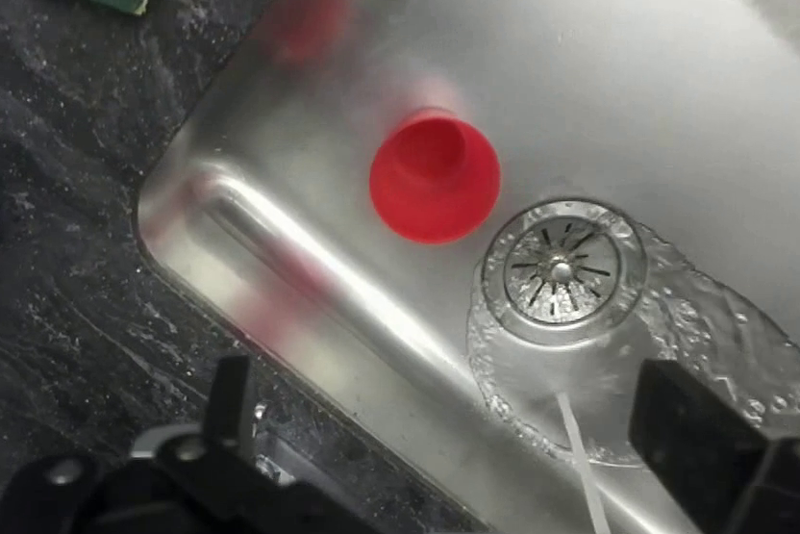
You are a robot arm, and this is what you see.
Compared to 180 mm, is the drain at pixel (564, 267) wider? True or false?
false
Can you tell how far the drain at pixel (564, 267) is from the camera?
53.2 cm
